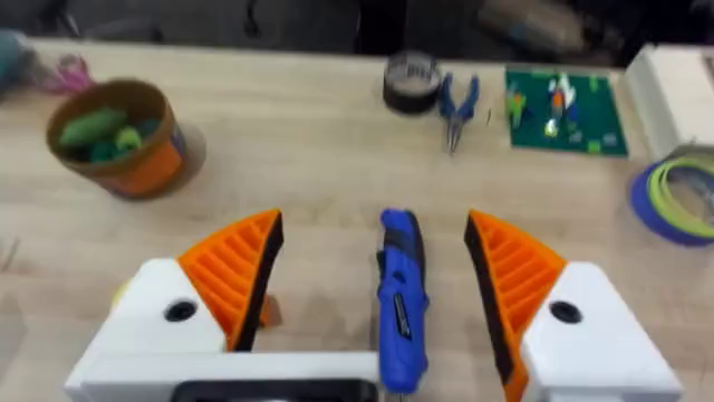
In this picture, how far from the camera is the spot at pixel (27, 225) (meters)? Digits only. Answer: 0.515
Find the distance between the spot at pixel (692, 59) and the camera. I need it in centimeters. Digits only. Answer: 59.0
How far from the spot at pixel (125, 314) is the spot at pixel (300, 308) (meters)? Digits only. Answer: 0.364
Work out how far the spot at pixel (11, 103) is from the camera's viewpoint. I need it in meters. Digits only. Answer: 0.618
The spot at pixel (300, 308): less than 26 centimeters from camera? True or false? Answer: False.
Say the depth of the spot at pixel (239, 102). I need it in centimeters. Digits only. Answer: 62.2
